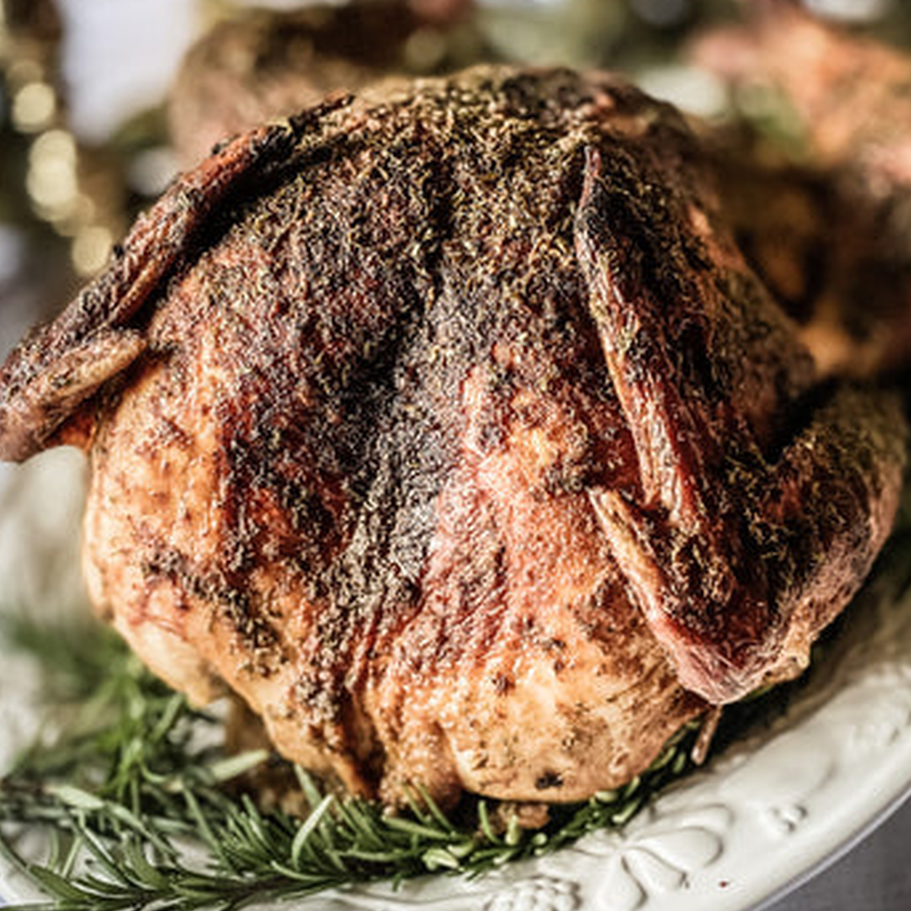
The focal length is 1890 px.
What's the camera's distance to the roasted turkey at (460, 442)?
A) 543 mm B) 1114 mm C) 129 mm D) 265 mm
A
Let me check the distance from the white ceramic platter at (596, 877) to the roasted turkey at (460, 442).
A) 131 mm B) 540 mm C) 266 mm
A
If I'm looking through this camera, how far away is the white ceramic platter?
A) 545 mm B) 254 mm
A
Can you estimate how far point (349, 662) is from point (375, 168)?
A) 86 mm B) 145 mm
B
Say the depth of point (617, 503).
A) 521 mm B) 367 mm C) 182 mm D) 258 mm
A
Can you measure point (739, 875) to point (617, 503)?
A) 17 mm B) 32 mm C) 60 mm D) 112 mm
D
